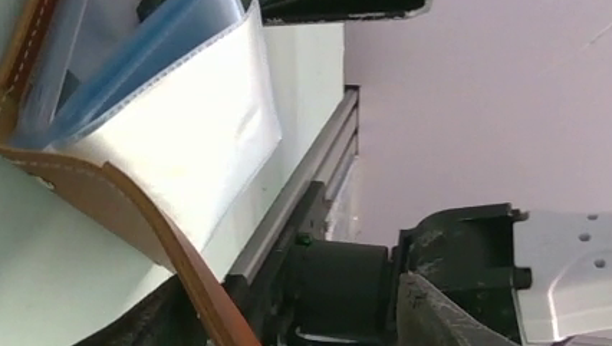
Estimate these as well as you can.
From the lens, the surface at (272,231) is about 37.3 centimetres away.
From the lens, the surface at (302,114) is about 44.2 centimetres away.
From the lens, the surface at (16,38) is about 14.7 centimetres away.
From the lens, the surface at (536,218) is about 35.7 centimetres away.
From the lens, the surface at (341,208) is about 59.3 centimetres away.
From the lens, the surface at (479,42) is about 62.7 centimetres away.
